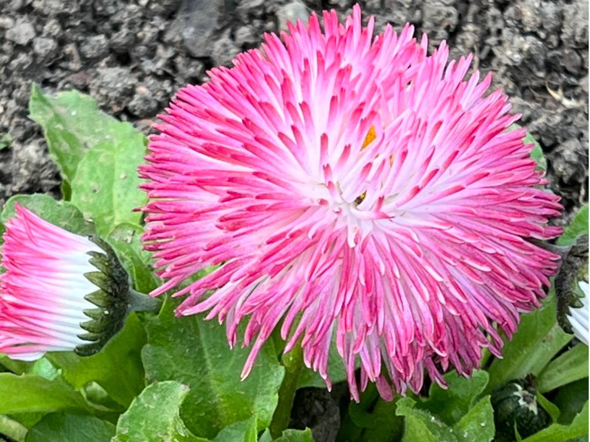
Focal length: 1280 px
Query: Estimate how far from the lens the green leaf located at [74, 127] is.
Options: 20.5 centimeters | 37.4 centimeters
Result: 20.5 centimeters
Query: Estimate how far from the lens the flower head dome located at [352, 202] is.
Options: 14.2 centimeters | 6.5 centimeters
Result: 14.2 centimeters
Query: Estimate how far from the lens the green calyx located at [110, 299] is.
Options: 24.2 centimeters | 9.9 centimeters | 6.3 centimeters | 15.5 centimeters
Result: 15.5 centimeters
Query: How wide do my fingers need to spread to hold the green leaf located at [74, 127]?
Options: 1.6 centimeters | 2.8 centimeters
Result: 1.6 centimeters
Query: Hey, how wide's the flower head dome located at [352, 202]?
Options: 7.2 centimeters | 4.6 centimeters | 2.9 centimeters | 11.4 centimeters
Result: 4.6 centimeters
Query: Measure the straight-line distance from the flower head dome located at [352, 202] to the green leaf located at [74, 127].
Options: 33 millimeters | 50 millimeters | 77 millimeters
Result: 77 millimeters
